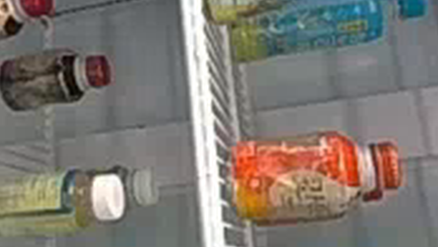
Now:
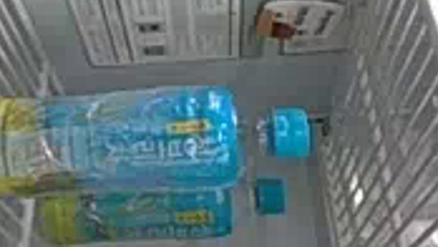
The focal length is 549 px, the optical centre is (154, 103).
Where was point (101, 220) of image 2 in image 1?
[278, 38]
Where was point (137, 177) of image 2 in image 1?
out of view
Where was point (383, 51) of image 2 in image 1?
out of view
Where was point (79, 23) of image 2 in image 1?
out of view
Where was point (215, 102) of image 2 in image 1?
out of view
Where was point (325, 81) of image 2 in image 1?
out of view
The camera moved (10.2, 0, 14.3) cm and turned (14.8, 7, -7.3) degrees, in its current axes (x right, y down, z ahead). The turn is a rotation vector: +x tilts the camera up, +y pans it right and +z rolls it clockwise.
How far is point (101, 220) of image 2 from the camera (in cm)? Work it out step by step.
Match in image 1: (278, 38)
Lens distortion: small
With the camera's turn undone = (278, 38) rotated by (-14.8, -7, 7.3) degrees = (208, 192)
Parallax in x = 208 - 101 = 107 px
Pixels from centre = 208 - 154 = 54 px
Depth = (focal length × move right - pixels from centre × move ahead) / parallax = (549 × 10.2 - 54 × 14.3) / 107 = (5599.8 - 772.2) / 107 = 4827.6 / 107 = 45.1 cm
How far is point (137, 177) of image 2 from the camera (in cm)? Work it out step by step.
Match in image 1: out of view, so can't triangulate
Depth by eye ≈ 32.7 cm
